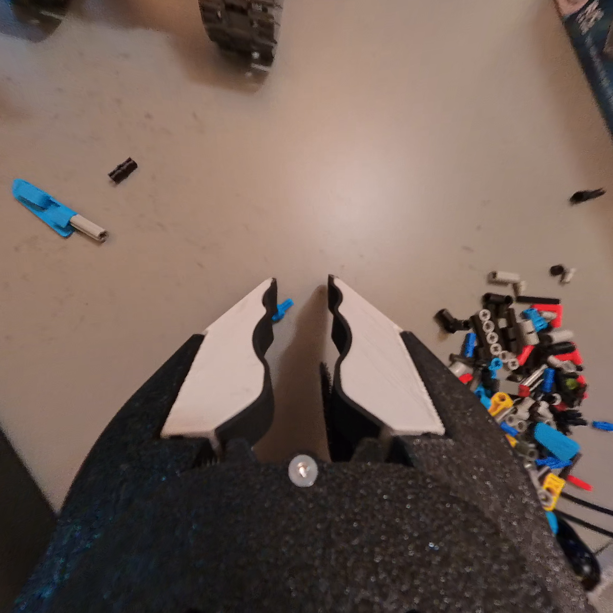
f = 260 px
1. Work out how far the black pin at <122, 170> is from the spot at pixel <592, 275>.
Options: 678 mm | 466 mm | 988 mm | 320 mm
320 mm
2. Can you tell how much farther the camera is from the spot at pixel <368, 170> than from the black pin at <122, 170>?
Options: 12 mm | 107 mm | 25 mm | 52 mm
25 mm
3. Quick one: depth of the grey tube at <88, 227>?
Options: 75 mm | 139 mm | 41 mm
139 mm
